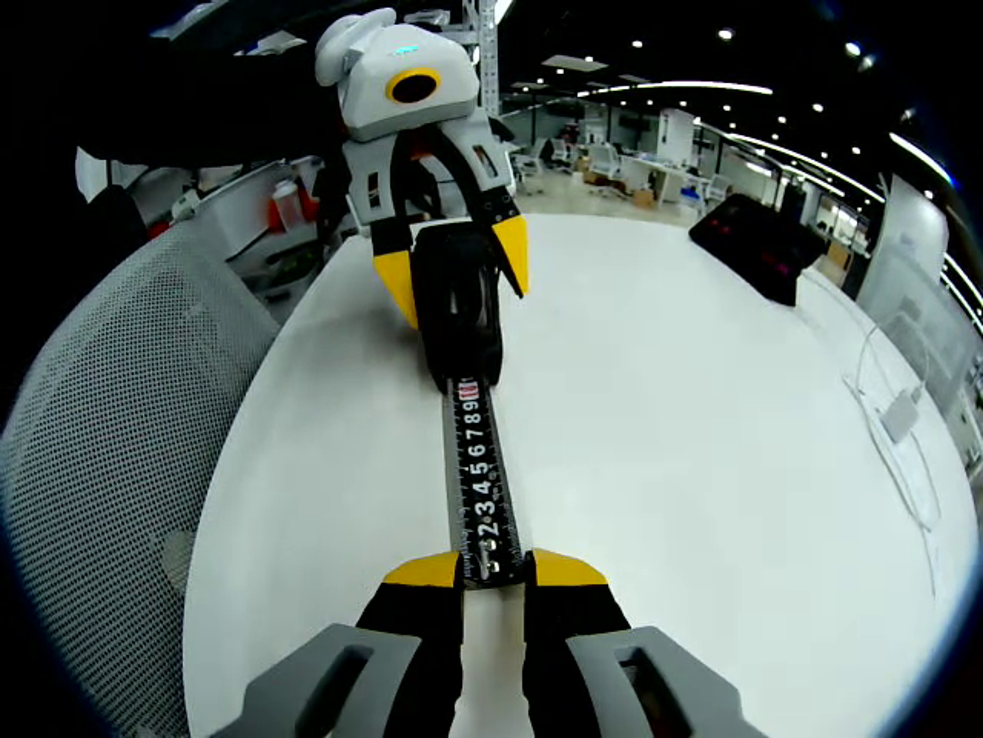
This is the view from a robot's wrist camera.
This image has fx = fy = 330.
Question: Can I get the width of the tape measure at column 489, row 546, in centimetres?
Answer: 2.6

